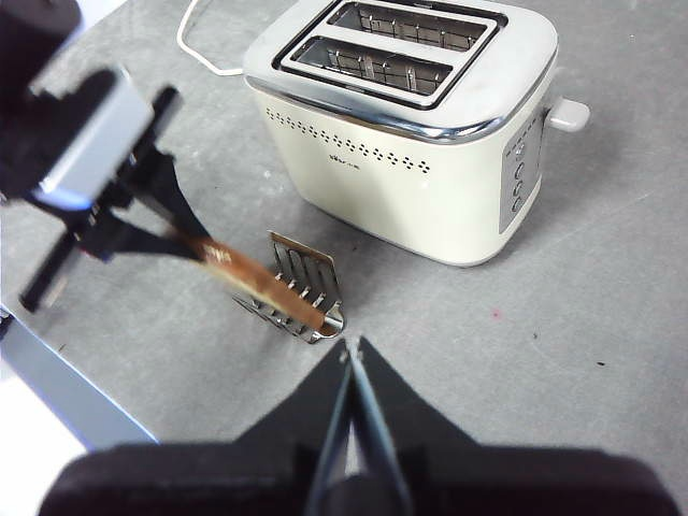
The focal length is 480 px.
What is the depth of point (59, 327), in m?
0.54
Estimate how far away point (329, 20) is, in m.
0.43
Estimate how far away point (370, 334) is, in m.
0.46
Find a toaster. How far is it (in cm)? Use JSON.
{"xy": [406, 110], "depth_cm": 34.1}
